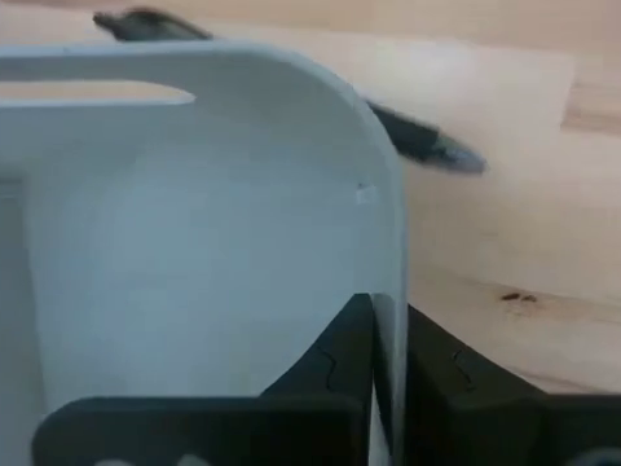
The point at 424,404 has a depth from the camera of 6.6 centimeters.
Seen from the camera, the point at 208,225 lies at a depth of 14.7 centimeters.
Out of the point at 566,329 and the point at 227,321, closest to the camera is the point at 566,329.
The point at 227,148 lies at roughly 13.8 centimeters from the camera.
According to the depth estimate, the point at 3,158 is 14.5 centimeters from the camera.
